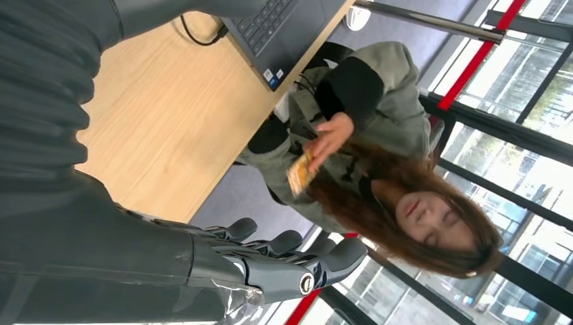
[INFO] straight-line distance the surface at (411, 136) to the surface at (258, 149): 0.41 m
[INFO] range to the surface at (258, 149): 0.81 m
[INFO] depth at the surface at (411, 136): 0.76 m
